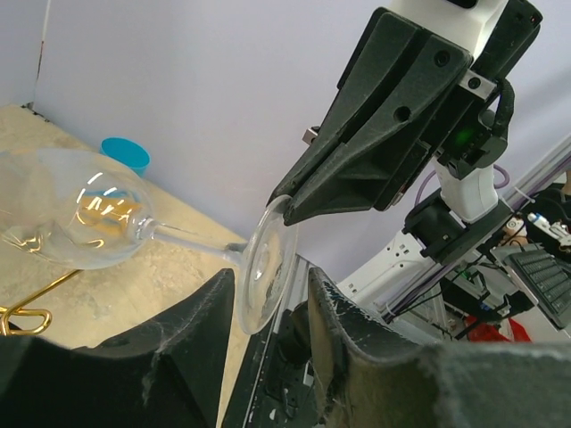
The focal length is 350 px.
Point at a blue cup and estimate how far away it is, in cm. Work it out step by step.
Location: (126, 154)
Opposite edges: (104, 139), (148, 165)
Size in pixels = √((148 − 104)² + (165 − 139)²) = 51 px
Real size ≈ 8.4 cm
Depth = focal length × real size ÷ size in pixels = 350 × 8.4 ÷ 51 = 57.6 cm
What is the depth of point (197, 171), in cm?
84.3
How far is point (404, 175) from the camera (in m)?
0.207
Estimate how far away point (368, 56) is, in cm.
18.3
